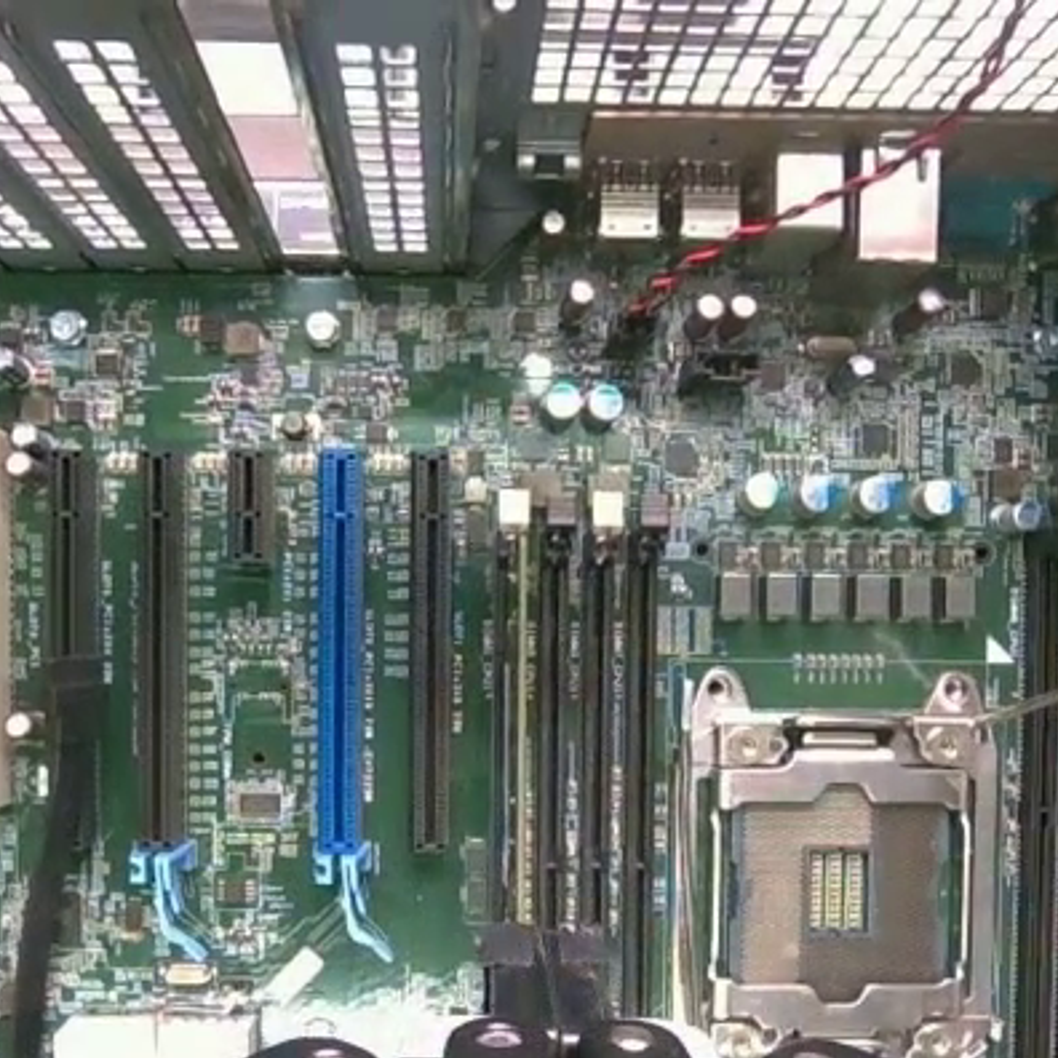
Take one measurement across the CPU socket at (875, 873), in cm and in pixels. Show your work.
Physical span ≈ 6.9 cm
Edge pixels: (712, 873), (997, 873)
Span in the image = 997 - 712 = 285 px
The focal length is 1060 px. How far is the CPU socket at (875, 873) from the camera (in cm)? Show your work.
Distance from the camera = focal length · physical span / span in the image = 1060 · 6.9 / 285 = 25.7 cm
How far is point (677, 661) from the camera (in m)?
0.247
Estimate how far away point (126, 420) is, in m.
0.245
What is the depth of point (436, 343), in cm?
24.6
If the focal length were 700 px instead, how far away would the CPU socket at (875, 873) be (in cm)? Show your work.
Distance from the camera = focal length · physical span / span in the image = 700 · 6.9 / 285 = 16.9 cm
